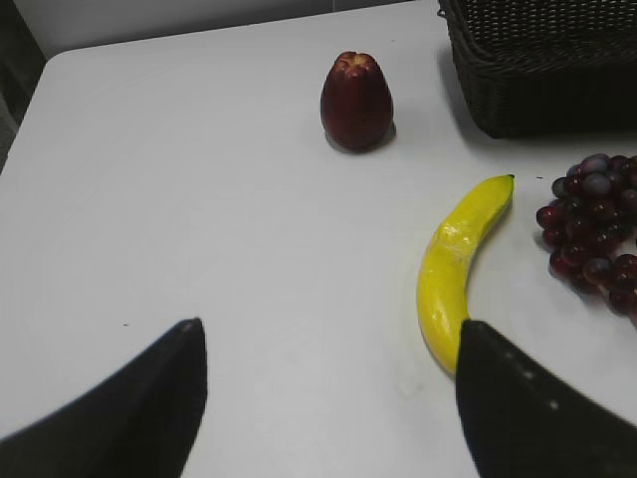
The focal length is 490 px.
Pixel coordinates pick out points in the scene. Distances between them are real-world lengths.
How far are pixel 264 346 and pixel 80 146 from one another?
0.313 meters

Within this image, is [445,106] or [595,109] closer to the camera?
[595,109]

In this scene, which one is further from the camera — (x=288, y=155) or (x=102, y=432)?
(x=288, y=155)

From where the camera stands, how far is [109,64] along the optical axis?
60.8 centimetres

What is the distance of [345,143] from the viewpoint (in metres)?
0.461

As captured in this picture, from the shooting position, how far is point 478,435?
0.105 m

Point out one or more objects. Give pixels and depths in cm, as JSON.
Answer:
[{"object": "banana", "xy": [458, 263], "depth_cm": 35.2}, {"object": "apple", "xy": [357, 100], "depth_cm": 43.3}]

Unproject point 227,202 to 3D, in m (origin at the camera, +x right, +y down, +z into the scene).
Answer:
(-0.083, -0.018, 0.445)

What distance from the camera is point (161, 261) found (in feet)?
1.347

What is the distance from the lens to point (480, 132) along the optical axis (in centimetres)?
47.0

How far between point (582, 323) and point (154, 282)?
32.1 cm

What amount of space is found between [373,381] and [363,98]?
0.789ft

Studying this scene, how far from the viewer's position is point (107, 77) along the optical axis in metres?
0.591

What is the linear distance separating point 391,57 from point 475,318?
1.086 ft

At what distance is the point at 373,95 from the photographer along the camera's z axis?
0.436m

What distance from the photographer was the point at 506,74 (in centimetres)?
38.4

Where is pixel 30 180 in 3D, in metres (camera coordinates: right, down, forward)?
(-0.286, -0.042, 0.490)

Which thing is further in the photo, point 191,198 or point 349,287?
point 191,198
